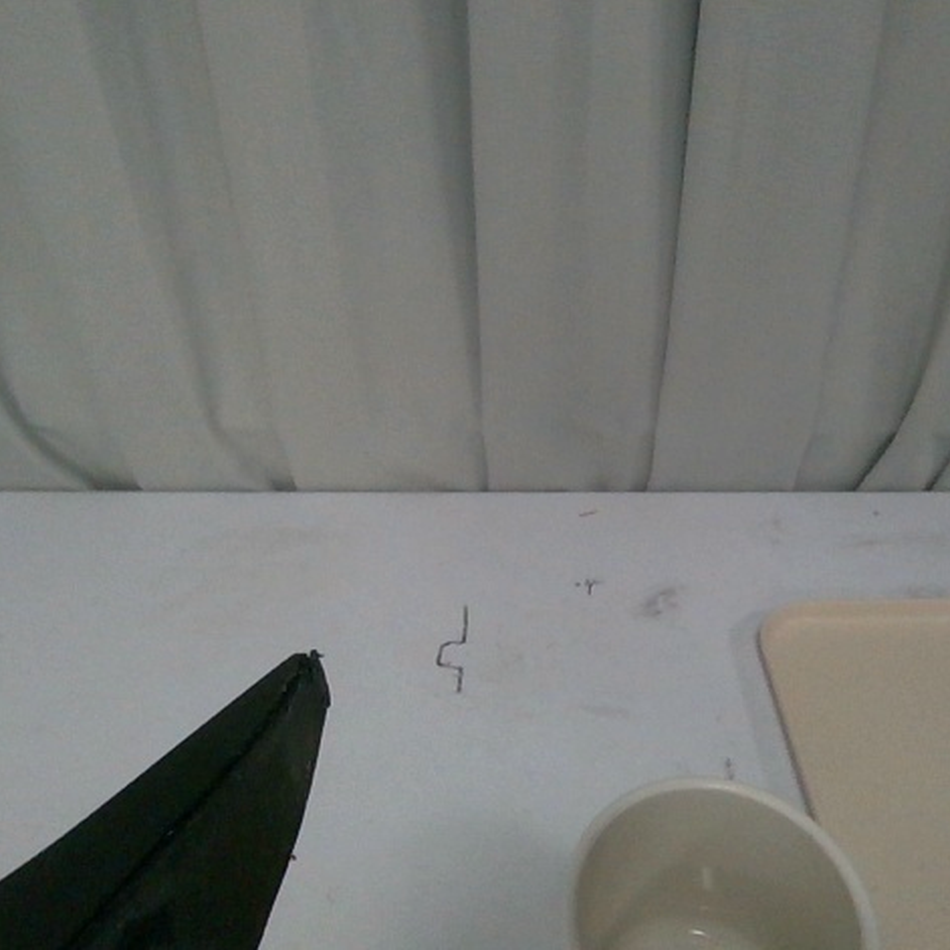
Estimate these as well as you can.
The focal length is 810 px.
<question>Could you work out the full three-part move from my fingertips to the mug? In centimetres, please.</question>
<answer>right 4.2 / down 20.9 / forward 11.2</answer>
